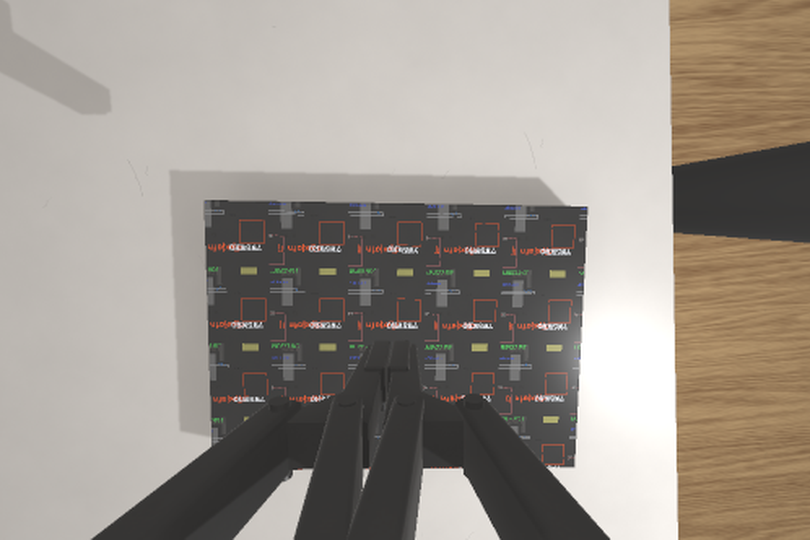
Is the gripper going to be short of the box at (x=391, y=283) even after moving 20 cm in the direction it points?

No

In this image, how far are the gripper's fingertips from pixel (x=622, y=506) in centimeters? Round it.

31 cm

In the wrist cam, what up/down offset separates the end effector's pointing axis from pixel (x=150, y=252) in centimeters? Round it.

Up by 2 cm

